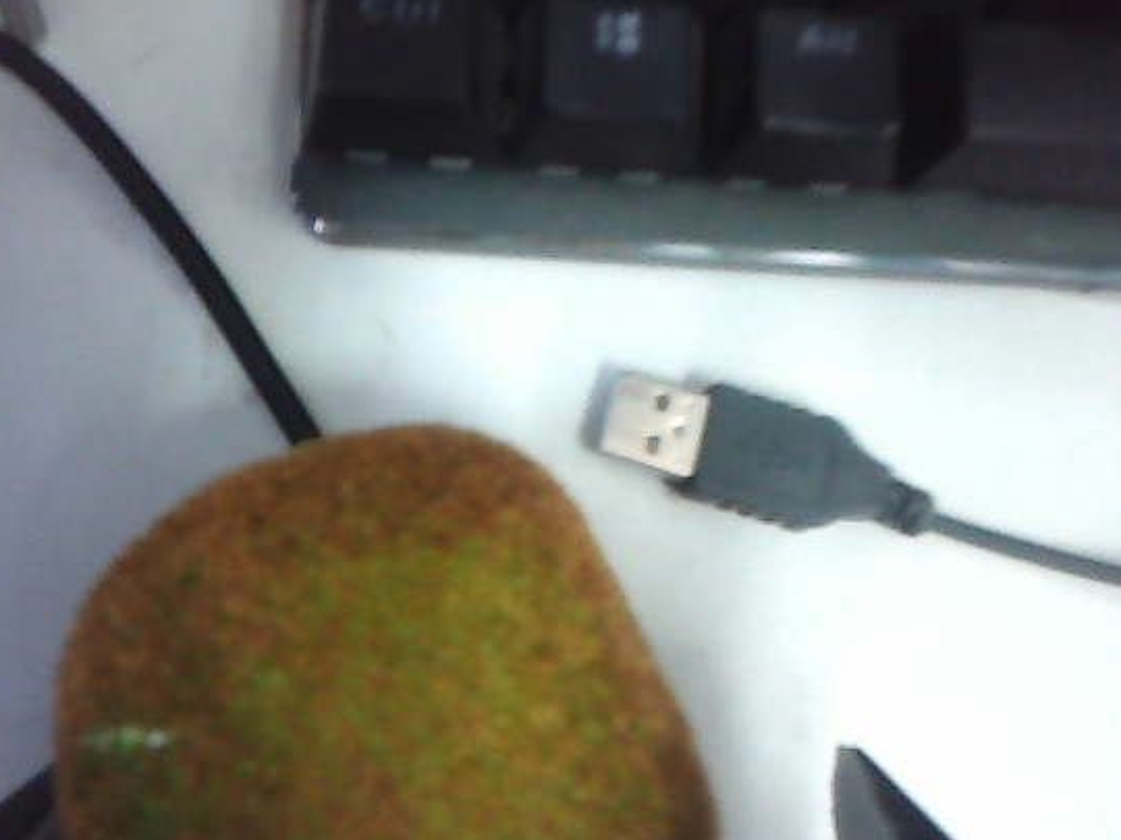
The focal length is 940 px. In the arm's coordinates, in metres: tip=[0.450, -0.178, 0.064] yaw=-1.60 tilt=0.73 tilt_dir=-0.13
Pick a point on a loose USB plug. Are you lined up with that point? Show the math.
Loose USB plug: at (708, 444)
Spot straight below the gripper: (467, 759)
Error right in the image ≈ 0.029 m
Error up in the image ≈ 0.037 m
Image right, in the arm's axes = (cos(yaw), sin(yaw)) = (cos(-1.60), sin(-1.60)) = (-0.029, -1.000)
Image up, in the arm's axes = (-sin(yaw), cos(yaw)) = (1.000, -0.029)
Move = error right × image right + error up × image up = 0.029 × (-0.029, -1.000) + 0.037 × (1.000, -0.029) = (0.036, -0.030) m
New position = tip + move = (0.450, -0.178) + (0.036, -0.030) = (0.486, -0.208) m
Length of the move = √(0.036² + (-0.030)²) = 0.047 m
Lined up (within 0.02 m)? 0.047 ≥ 0.02, so no
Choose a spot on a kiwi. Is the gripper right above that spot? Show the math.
Kiwi: at (378, 660)
Spot straight below the gripper: (467, 759)
Error right in the image ≈ -0.008 m
Error up in the image ≈ 0.011 m
Image right, in the arm's axes = (cos(yaw), sin(yaw)) = (cos(-1.60), sin(-1.60)) = (-0.029, -1.000)
Image up, in the arm's axes = (-sin(yaw), cos(yaw)) = (1.000, -0.029)
Move = error right × image right + error up × image up = -0.008 × (-0.029, -1.000) + 0.011 × (1.000, -0.029) = (0.011, 0.008) m
New position = tip + move = (0.450, -0.178) + (0.011, 0.008) = (0.461, -0.170) m
Length of the move = √(0.011² + 0.008²) = 0.014 m
Lined up (within 0.02 m)? 0.014 < 0.02, so yes
